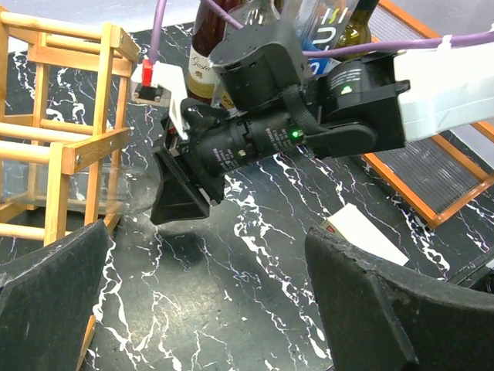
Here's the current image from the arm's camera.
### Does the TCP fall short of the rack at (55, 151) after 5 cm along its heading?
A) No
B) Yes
B)

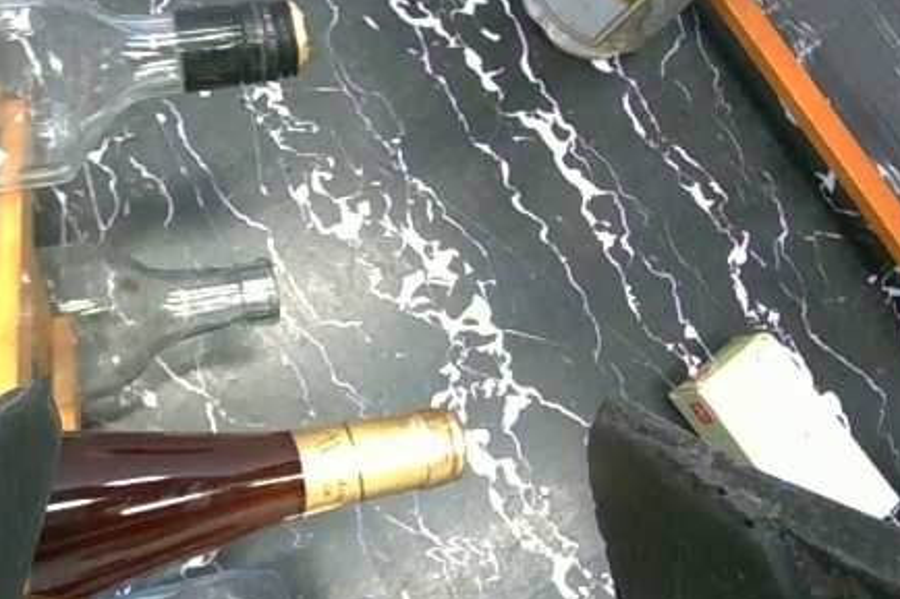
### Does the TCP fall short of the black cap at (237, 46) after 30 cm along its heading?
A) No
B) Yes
A)

